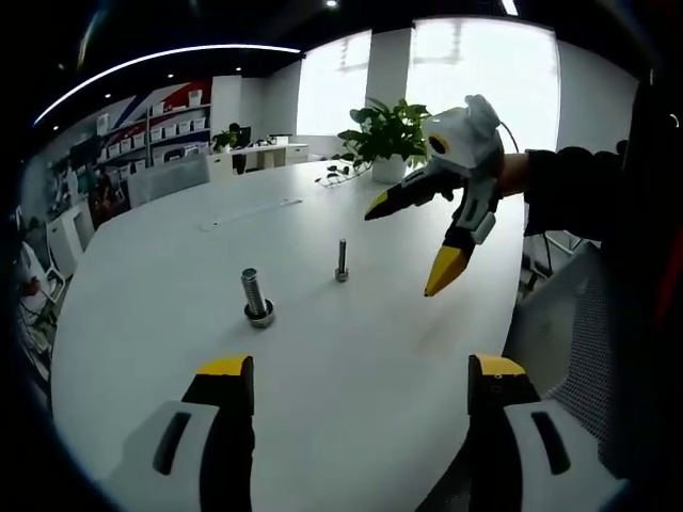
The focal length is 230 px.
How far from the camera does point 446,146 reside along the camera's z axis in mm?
182

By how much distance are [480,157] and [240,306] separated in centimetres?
31.2

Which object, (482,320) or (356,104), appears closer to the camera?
(482,320)

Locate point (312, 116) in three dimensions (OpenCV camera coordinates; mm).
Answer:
(-738, -2511, 3302)

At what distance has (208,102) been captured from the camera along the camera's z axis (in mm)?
3052

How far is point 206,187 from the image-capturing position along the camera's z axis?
0.785 meters

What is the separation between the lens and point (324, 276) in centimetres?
32.3

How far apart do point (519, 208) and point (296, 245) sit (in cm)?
108.6

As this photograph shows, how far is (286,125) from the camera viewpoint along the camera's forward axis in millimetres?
3685

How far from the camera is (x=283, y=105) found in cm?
352.7

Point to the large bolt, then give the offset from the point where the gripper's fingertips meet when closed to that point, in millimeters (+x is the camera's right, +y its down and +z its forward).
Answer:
(254, 298), offset (-107, -20, 99)

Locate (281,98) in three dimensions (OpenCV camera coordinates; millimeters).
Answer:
(-1467, -3249, 3483)

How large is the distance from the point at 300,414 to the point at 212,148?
134.89 inches

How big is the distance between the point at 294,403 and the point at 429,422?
0.119 meters

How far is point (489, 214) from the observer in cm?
17.3

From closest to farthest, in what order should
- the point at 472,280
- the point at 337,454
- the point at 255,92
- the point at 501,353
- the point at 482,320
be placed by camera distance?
the point at 337,454 → the point at 501,353 → the point at 482,320 → the point at 472,280 → the point at 255,92

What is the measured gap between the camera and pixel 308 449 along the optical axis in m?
0.127

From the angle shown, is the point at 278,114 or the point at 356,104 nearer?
the point at 356,104
